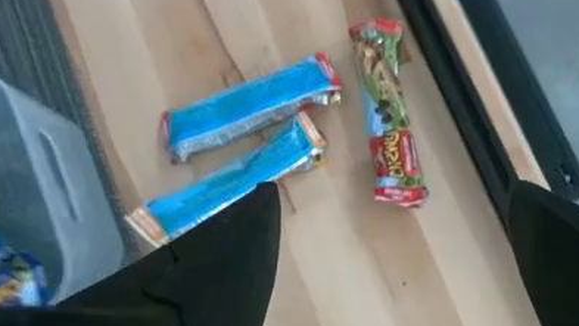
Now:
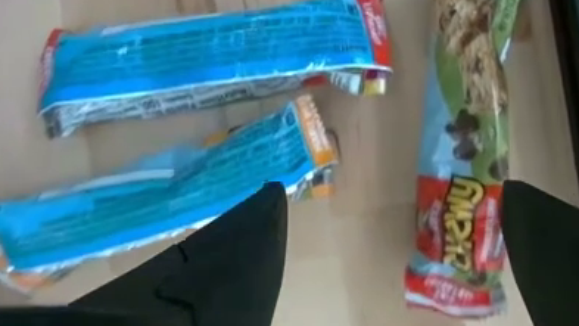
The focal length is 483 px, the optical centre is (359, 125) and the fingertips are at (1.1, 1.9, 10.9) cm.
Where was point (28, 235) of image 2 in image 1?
[175, 211]
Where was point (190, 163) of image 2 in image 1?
[251, 157]
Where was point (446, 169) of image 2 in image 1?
[380, 131]
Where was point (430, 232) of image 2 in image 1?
[380, 164]
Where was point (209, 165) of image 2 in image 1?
[262, 153]
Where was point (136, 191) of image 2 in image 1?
[227, 174]
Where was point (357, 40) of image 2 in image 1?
[321, 77]
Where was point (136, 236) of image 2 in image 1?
[231, 197]
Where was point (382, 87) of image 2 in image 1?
[338, 97]
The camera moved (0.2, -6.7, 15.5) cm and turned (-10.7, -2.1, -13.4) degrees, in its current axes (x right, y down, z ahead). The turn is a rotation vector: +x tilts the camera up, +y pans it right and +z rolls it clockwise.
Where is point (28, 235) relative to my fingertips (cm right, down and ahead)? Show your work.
Same point in image 1: (175, 211)
Lens distortion: small
Without the rotation = (175, 211) rotated by (10.7, 2.1, 13.4) degrees = (192, 78)
Parallax in x = 192 - 28 = 164 px
Pixels from centre = 192 - 359 = -167 px
Depth = (focal length * move right - pixels from centre * move ahead) / parallax = (483 * 0.2 - (-167) * 15.5) / 164 = (96.6 - (-2588.5)) / 164 = 2685.1 / 164 = 16.4 cm
Right of the camera: about -11.4 cm
Down from the camera: about 3.8 cm
From the fingertips = (right, down, depth) - fingertips = (-11.4, 3.8, 16.4) - (1.1, 1.9, 10.9) = (-12.5, 1.9, 5.5) cm
Would closing now pinch that exact spot? no
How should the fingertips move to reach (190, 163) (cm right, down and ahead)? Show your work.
Same point in image 1: (251, 157)
Lens distortion: small
Without the rotation = (251, 157) rotated by (10.7, 2.1, 13.4) degrees = (274, 43)
Parallax in y = 43 - 163 = -120 px
Pixels from centre = 43 - 125 = -82 px
Depth = (focal length * move down - pixels from centre * move ahead) / parallax = (483 * (-6.7) - (-82) * 15.5) / (-120) = (-3236.1 - (-1271)) / (-120) = -1965.1 / (-120) = 16.4 cm
Right of the camera = (x - centre x) * depth / focal length = (190 - 359) * 16.4 / 483 = -5.7 cm
Down from the camera = (y - centre y) * depth / focal length = (163 - 125) * 16.4 / 483 = 1.3 cm
From the fingertips = (right, down, depth) - fingertips = (-5.7, 1.3, 16.4) - (1.1, 1.9, 10.9) = (-6.8, -0.6, 5.5) cm
Would closing now pinch that exact spot? no
